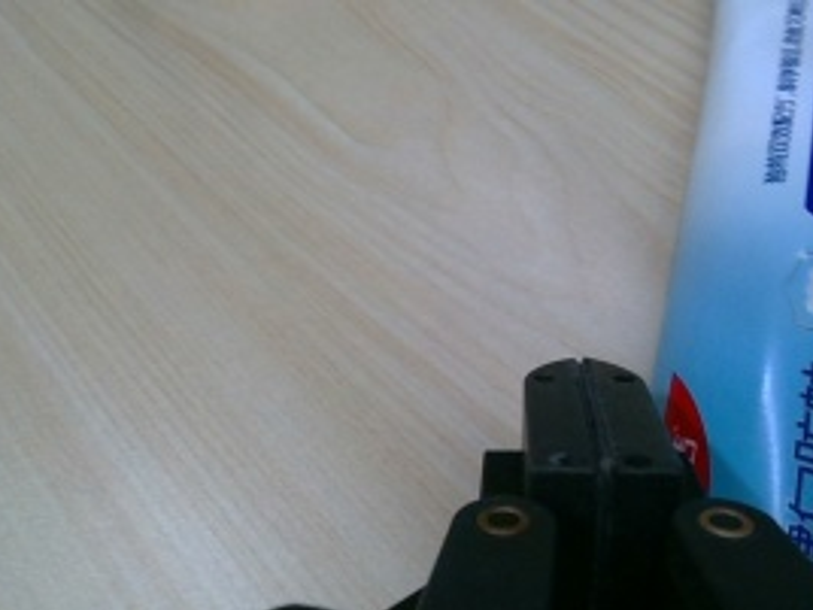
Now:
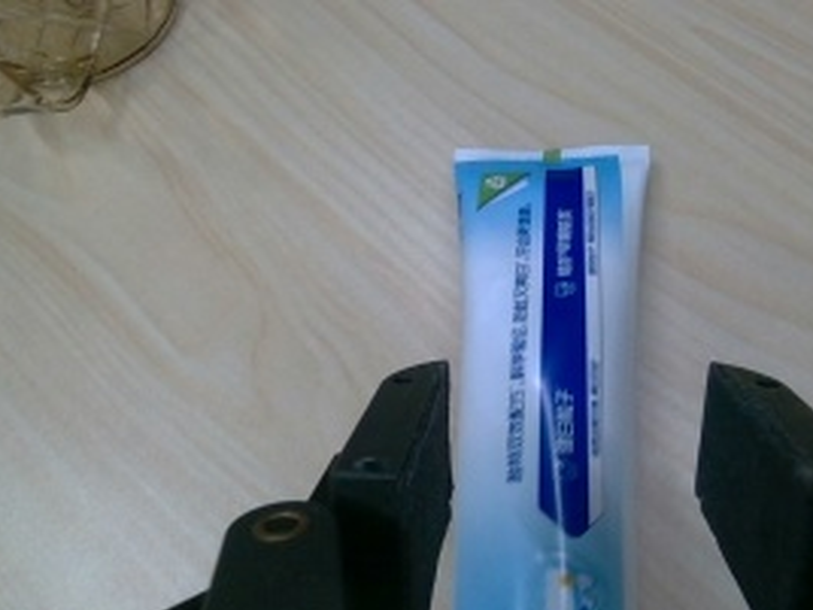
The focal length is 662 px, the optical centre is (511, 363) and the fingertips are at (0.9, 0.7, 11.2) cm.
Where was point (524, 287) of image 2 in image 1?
[800, 16]
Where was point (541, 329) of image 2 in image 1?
out of view
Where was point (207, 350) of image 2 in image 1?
[387, 138]
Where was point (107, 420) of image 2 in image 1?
[280, 208]
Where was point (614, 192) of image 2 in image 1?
out of view
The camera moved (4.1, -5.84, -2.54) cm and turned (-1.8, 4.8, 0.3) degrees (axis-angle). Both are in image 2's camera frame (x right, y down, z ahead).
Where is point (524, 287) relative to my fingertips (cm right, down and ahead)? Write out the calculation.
Same point in image 1: (800, 16)
Lens distortion: small
With the camera's turn undone = (800, 16) rotated by (1.8, -4.8, -0.3) degrees = (739, -1)
Shift in y = -1 - 287 = -288 px
Pixels from centre = -1 - 363 = -364 px
Depth = (focal length * move down - pixels from centre * move ahead) / shift = (662 * (-5.84) - (-364) * (-2.54)) / (-288) = (-3866.08 - 924.56) / (-288) = -4790.64 / (-288) = 16.6 cm
Right of the camera = (x - centre x) * depth / focal length = (524 - 511) * 16.6 / 662 = 0.3 cm
Down from the camera = (y - centre y) * depth / focal length = (287 - 363) * 16.6 / 662 = -1.9 cm
Offset = (right, down, depth) - fingertips = (0.3, -1.9, 16.6) - (0.9, 0.7, 11.2) = (-0.6, -2.6, 5.4) cm
Between the fingers? no
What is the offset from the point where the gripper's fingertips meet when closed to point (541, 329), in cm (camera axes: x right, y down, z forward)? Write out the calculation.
Same point in image 1: out of view, so can't triangulate
Depth by eye: about 15.7 cm
Right of the camera = (x - centre x) * depth / focal length = (541 - 511) * 15.7 / 662 = 0.7 cm
Down from the camera = (y - centre y) * depth / focal length = (329 - 363) * 15.7 / 662 = -0.8 cm
Offset = (right, down, depth) - fingertips = (0.7, -0.8, 15.7) - (0.9, 0.7, 11.2) = (-0.2, -1.5, 4.5) cm
Between the fingers? no
